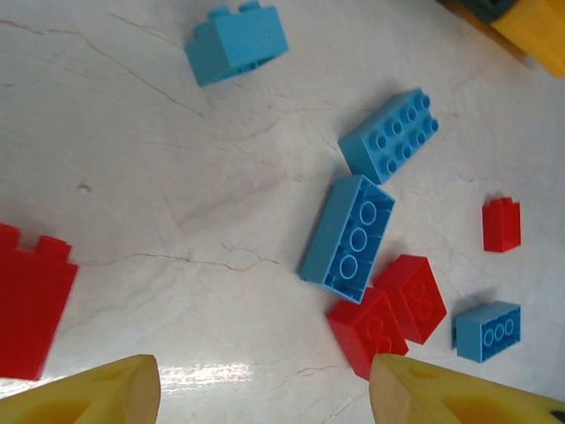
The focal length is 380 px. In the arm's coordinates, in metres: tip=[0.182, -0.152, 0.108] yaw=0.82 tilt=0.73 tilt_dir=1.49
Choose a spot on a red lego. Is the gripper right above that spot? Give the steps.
Red lego: pixel (9, 300)
Spot straight below the gripper: (143, 307)
Error right in the picture ~ -0.050 m
Error up in the picture ~ 0.014 m
Picture right, in the arm's axes = (cos(yaw), sin(yaw)) = (cos(0.82), sin(0.82)) = (0.682, 0.731)
Picture up, in the arm's axes = (-sin(yaw), cos(yaw)) = (-0.731, 0.682)
Move = error right * picture right + error up * picture up = -0.050 * (0.682, 0.731) + 0.014 * (-0.731, 0.682) = (-0.044, -0.027) m
Target = tip + move = (0.182, -0.152) + (-0.044, -0.027) = (0.138, -0.179) m
Distance to move = sqrt((-0.044)**2 + (-0.027)**2) = 0.052 m
Lined up (within 0.02 m)? 0.052 >= 0.02, so no
